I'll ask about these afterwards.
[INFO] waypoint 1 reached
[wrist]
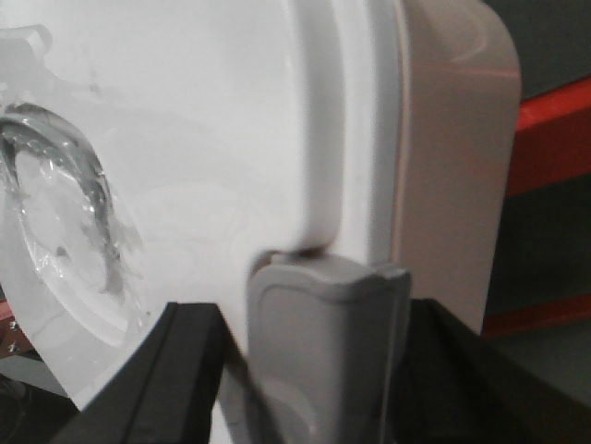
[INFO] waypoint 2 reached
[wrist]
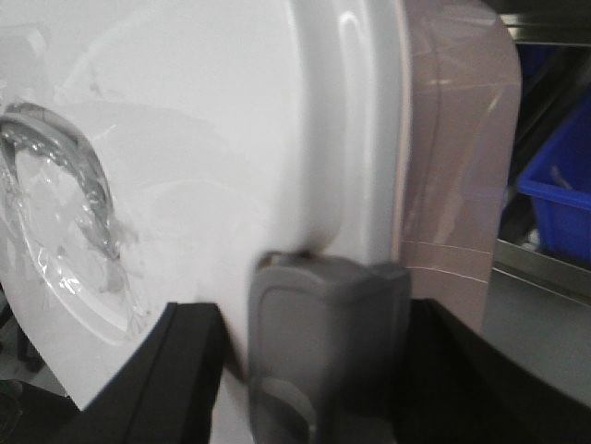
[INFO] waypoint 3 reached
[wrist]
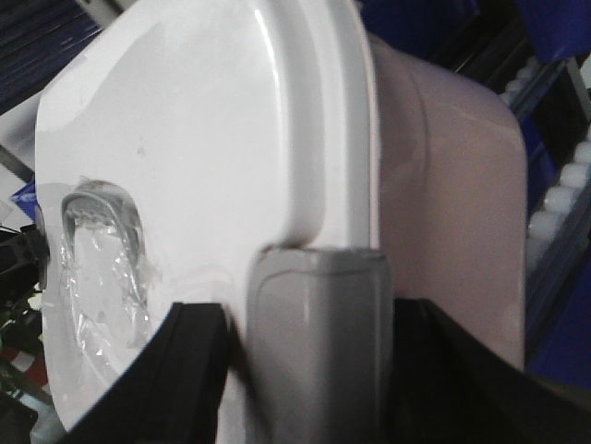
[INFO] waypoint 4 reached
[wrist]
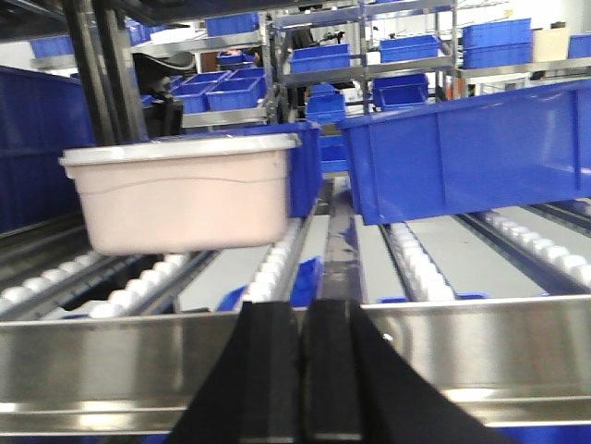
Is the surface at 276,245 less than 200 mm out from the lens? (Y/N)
N.
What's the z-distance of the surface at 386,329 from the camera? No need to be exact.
Looks like 326 mm.
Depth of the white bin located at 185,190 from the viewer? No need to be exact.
I'd say 577 mm.
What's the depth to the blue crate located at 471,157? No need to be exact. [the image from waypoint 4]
Estimated at 667 mm.
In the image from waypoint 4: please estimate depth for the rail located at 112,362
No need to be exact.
About 355 mm.
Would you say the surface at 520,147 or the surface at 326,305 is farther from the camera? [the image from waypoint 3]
My answer is the surface at 520,147.
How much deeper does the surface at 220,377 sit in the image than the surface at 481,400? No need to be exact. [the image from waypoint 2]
By about 30 mm.
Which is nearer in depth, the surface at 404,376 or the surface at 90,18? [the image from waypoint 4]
The surface at 404,376 sits closer.
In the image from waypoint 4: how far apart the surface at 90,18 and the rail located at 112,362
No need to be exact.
About 877 mm apart.
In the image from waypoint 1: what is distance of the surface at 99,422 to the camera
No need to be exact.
That's 68 mm.
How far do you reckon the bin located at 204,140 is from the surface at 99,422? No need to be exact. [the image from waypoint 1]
Just about 56 mm.
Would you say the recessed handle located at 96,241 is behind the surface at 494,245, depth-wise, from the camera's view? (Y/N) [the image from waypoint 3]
Y.
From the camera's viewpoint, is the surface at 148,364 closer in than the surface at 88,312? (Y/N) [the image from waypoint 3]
Y.
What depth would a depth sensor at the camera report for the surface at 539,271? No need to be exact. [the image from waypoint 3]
It's 381 mm away.
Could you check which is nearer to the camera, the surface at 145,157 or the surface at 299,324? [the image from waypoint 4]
The nearer one is the surface at 299,324.
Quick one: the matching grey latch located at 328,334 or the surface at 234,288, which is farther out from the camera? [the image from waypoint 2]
The surface at 234,288 is further away.
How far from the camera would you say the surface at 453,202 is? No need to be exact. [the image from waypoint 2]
The depth is 116 mm.
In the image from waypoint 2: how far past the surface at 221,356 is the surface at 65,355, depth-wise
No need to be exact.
Approximately 129 mm.
